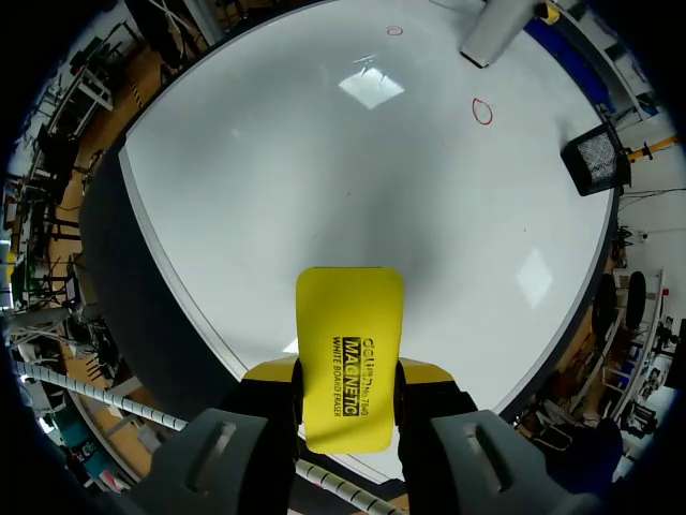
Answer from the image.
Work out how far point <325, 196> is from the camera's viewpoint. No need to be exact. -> Looks like 17 cm.
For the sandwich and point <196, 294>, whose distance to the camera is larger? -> There isn't a sandwich in this view.
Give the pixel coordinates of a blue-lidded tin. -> No blue-lidded tin in view, so I can't say.
